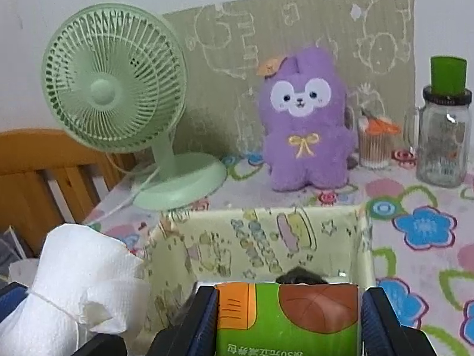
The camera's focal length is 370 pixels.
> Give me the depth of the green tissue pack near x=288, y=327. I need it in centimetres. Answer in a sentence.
The distance from the camera to the green tissue pack near x=288, y=327 is 10.6 cm.
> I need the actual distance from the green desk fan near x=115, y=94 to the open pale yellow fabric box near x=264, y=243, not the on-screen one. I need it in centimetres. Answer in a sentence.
Taking depth into account, the green desk fan near x=115, y=94 and the open pale yellow fabric box near x=264, y=243 are 26.9 cm apart.
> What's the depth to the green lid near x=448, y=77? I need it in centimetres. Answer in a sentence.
The distance between the lens and the green lid near x=448, y=77 is 43.8 cm.
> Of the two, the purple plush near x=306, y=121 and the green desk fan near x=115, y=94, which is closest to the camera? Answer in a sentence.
Out of the purple plush near x=306, y=121 and the green desk fan near x=115, y=94, closest to the camera is the green desk fan.
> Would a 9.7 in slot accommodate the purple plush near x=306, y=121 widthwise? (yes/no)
yes
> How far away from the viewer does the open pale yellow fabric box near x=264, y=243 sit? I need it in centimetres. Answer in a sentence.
Along the camera's viewing axis, the open pale yellow fabric box near x=264, y=243 is 35.0 cm out.
